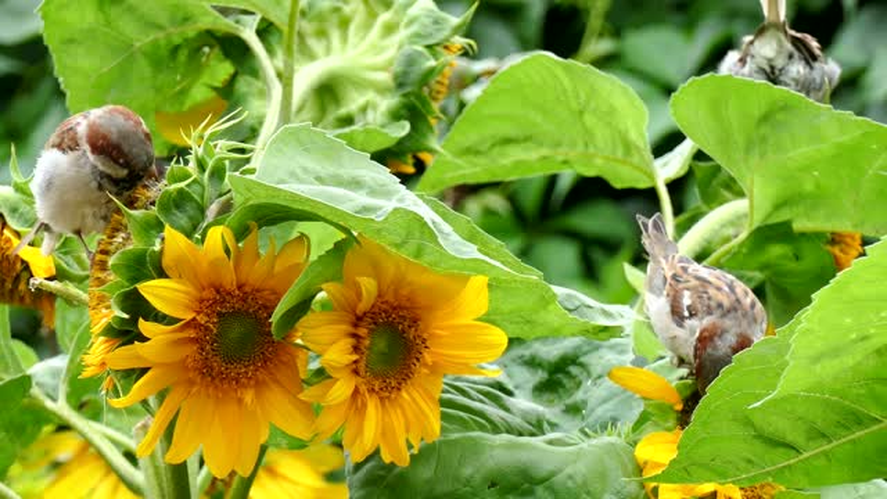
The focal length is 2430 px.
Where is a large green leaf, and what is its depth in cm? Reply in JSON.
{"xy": [402, 228], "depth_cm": 119.7}
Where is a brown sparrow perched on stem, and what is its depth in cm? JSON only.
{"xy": [697, 307], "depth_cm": 137.7}
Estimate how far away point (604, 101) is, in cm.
159.1
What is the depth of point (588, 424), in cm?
146.6
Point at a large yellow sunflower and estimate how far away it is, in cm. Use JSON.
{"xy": [219, 349], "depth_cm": 130.0}
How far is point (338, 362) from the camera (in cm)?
128.9
